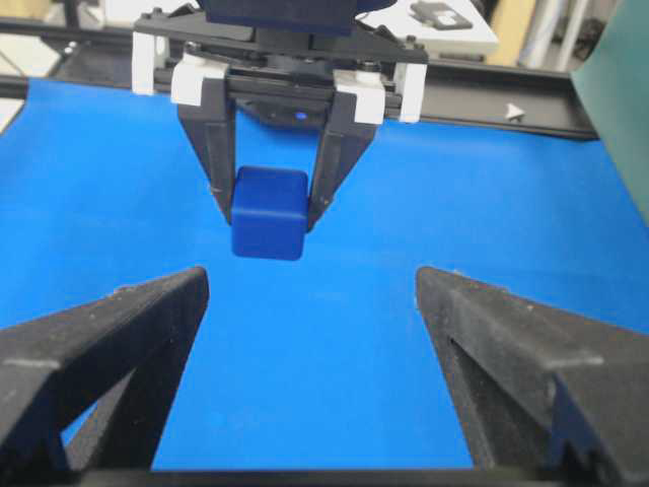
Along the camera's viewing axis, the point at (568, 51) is 91.7in out.
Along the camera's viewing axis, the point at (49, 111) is 28.0in out.
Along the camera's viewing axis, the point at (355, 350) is 20.3in out.
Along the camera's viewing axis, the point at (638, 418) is 3.1in out.
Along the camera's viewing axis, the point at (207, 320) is 20.3in out.
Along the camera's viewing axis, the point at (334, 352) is 20.1in out.
